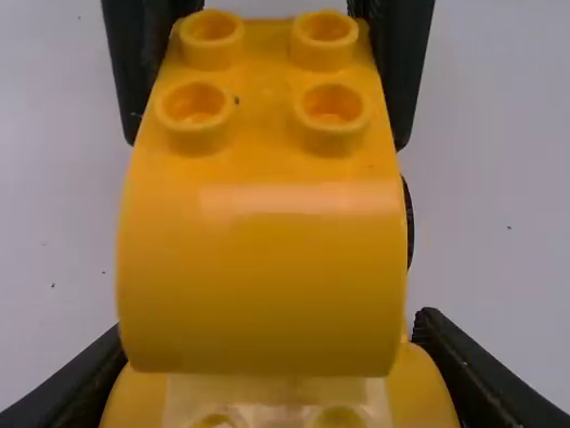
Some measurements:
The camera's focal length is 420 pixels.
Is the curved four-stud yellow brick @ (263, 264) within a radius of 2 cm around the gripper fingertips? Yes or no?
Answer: No.
